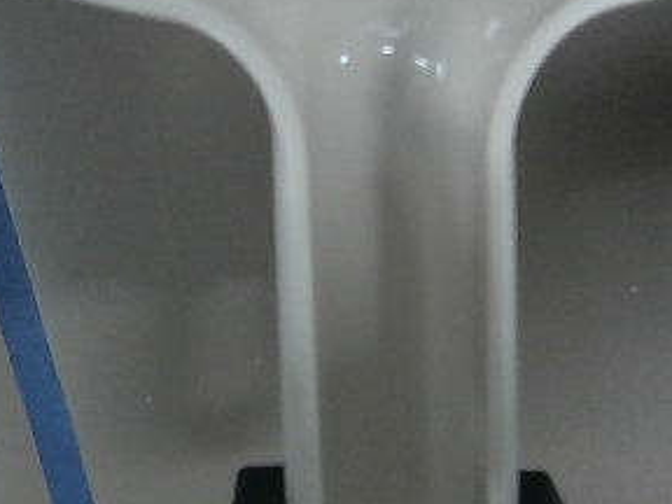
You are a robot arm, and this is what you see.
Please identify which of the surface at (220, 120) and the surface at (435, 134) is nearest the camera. surface at (435, 134)
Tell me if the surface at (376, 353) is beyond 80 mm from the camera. Yep.
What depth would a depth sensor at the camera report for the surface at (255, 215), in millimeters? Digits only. 248
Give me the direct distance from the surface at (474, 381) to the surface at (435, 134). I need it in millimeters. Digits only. 36
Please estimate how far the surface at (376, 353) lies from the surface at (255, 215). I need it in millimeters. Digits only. 97
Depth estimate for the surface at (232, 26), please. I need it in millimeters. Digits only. 148
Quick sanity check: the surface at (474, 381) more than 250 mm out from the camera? Nope.
